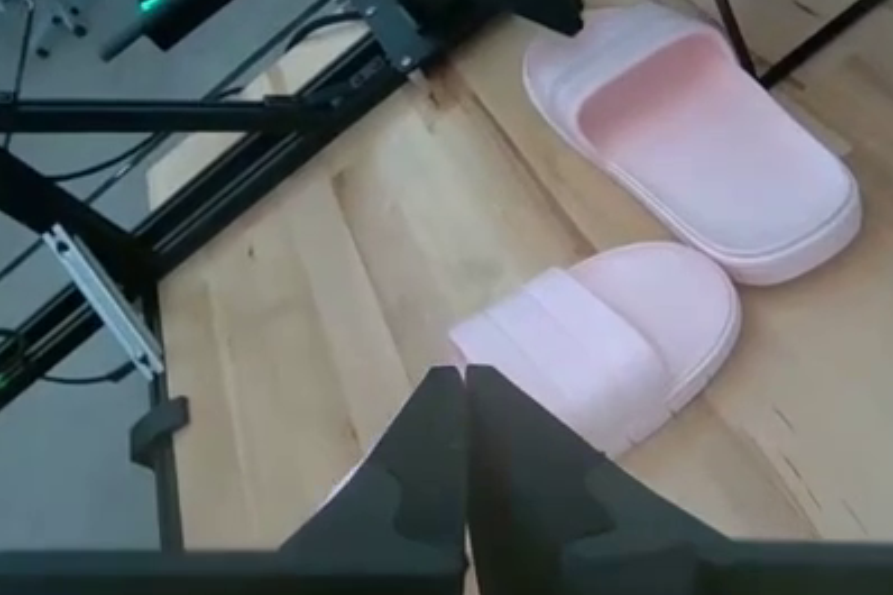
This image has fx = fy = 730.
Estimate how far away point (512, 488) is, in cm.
7.3
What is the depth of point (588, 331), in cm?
34.4
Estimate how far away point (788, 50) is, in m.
0.424
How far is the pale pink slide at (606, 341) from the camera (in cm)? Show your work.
Actual size ≈ 8.9 cm
Opposite edges: (563, 269), (658, 427)
Size in pixels = √((658 - 563)² + (427 - 269)²) = 184 px
Depth = focal length · actual size / size in pixels = 730 · 8.9 / 184 = 35.3 cm
